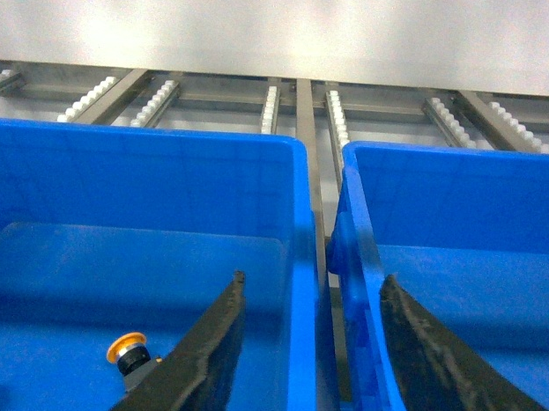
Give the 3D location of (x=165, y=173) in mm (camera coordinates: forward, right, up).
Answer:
(435, -134, 38)

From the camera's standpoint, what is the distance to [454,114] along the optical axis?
95.6 centimetres

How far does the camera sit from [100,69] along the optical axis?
0.996m

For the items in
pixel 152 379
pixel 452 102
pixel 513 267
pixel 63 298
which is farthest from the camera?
pixel 452 102

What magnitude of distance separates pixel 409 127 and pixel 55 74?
3.304 feet

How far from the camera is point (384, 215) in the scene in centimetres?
46.5

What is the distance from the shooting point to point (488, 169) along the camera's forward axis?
1.368 ft

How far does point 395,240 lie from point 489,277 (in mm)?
131

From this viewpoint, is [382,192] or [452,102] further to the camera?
[452,102]

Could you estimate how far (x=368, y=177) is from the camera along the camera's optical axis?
0.428m

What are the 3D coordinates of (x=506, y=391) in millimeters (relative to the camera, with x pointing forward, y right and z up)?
(59, 40, -32)

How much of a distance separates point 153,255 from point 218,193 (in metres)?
0.122

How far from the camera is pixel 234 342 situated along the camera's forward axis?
0.082m

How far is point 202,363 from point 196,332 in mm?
11

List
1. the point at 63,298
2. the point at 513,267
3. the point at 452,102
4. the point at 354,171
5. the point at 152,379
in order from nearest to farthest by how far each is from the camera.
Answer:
the point at 152,379, the point at 354,171, the point at 63,298, the point at 513,267, the point at 452,102

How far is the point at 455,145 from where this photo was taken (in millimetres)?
813

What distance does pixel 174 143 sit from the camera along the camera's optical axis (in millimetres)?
407

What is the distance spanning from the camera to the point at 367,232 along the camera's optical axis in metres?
0.300

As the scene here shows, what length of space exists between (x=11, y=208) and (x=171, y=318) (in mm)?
287

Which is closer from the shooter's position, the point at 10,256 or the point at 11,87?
the point at 10,256

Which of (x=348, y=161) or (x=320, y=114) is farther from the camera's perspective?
(x=320, y=114)

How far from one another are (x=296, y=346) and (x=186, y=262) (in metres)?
0.280

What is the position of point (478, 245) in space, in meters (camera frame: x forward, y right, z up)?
(0.496, 0.290, -0.058)
